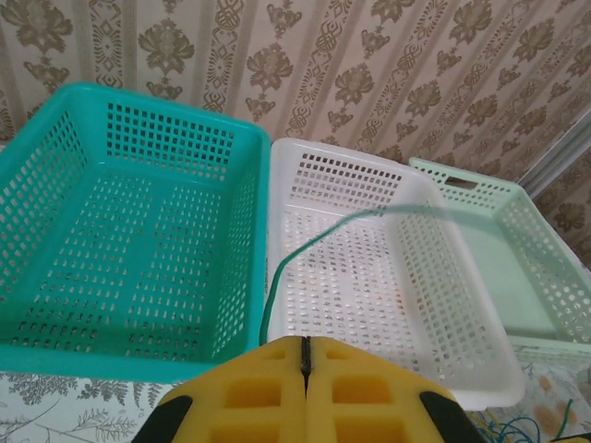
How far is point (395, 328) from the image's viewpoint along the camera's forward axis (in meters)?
0.474

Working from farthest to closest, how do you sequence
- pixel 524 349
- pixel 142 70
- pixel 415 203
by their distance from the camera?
pixel 415 203 > pixel 142 70 > pixel 524 349

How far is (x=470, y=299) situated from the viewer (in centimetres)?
42.8

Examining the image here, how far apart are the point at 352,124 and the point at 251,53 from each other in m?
0.217

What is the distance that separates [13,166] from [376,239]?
0.469m

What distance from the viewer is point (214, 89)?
52.6 cm

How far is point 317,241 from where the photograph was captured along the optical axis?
21.04 inches

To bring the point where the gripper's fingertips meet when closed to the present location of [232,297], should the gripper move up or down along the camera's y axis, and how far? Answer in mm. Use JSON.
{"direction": "down", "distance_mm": 43}

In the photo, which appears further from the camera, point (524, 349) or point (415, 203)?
point (415, 203)

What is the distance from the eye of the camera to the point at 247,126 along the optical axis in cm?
49.7

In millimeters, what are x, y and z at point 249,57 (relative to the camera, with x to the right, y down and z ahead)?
(-69, -231, 503)

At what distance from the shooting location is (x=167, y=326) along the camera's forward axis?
38.3 centimetres

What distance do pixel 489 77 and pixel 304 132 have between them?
340mm

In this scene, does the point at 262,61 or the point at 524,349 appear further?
the point at 262,61

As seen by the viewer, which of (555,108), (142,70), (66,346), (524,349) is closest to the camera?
(66,346)

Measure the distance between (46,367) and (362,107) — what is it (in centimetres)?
55.0

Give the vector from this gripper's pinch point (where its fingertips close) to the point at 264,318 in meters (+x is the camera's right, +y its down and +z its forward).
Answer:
(-0.032, 0.051, 0.225)

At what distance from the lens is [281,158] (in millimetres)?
491

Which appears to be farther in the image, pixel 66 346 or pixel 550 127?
pixel 550 127

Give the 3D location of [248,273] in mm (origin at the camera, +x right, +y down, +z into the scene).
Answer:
(-48, 50, 349)

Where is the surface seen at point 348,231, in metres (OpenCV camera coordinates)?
(0.079, 0.014, 0.570)

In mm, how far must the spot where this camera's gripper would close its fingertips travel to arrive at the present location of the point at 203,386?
33

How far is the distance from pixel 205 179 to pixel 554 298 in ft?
1.944

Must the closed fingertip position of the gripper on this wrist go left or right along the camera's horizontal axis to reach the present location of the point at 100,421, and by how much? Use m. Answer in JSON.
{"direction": "left", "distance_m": 0.176}

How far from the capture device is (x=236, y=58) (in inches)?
19.67

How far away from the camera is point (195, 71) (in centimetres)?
50.0

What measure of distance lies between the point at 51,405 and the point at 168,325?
11.7 cm
